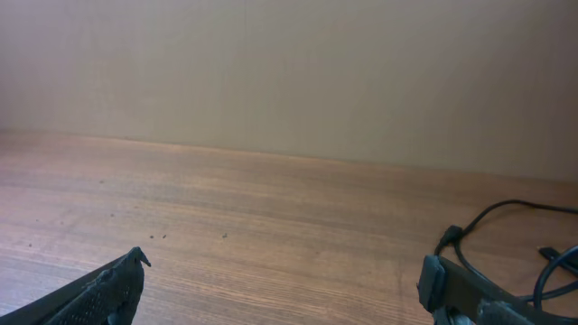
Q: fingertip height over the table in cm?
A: 19.1 centimetres
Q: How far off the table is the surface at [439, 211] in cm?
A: 0.0 centimetres
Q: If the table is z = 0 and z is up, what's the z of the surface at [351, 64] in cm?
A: 19.6 centimetres
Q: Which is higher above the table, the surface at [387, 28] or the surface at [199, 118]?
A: the surface at [387, 28]
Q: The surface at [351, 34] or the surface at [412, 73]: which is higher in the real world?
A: the surface at [351, 34]
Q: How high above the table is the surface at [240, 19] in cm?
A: 27.1 centimetres
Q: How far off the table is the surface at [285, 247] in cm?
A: 0.0 centimetres
